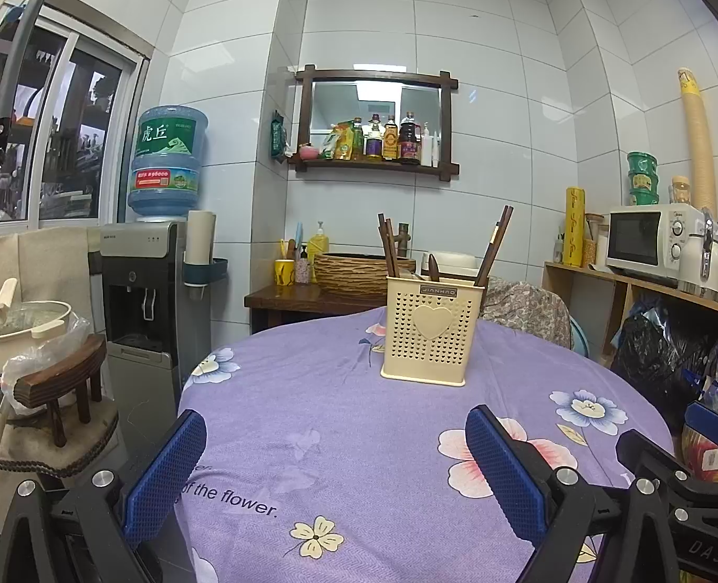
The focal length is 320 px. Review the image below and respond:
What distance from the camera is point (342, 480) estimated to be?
248mm

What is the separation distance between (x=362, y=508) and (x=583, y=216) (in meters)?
1.48

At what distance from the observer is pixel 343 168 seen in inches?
55.57

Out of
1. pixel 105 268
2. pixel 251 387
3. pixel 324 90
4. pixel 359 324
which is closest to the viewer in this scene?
pixel 251 387

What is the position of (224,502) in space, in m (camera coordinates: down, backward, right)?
(0.168, -0.201, -0.106)

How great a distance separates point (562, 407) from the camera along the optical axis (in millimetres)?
388

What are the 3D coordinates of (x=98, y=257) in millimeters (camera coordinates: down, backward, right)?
(-136, -818, -863)

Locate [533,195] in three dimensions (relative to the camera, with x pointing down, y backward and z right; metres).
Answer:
(-0.481, -1.374, 0.861)

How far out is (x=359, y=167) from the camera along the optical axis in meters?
1.37

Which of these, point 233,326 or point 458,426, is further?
point 233,326

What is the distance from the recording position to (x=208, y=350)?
112.8cm

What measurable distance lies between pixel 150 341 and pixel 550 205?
1.81 meters

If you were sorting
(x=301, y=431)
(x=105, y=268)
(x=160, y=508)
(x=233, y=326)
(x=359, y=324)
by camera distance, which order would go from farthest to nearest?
1. (x=233, y=326)
2. (x=105, y=268)
3. (x=359, y=324)
4. (x=301, y=431)
5. (x=160, y=508)

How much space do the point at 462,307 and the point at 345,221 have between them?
1085 millimetres

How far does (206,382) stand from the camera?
402mm

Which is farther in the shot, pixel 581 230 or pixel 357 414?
pixel 581 230

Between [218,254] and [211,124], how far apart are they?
0.52m

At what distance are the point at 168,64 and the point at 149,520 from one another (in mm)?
1620

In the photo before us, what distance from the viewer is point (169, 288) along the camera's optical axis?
84.6cm

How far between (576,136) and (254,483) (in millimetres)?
1924

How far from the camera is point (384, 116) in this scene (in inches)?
53.42

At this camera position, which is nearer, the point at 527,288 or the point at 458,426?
the point at 458,426

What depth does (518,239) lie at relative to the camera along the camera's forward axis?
1.41 m
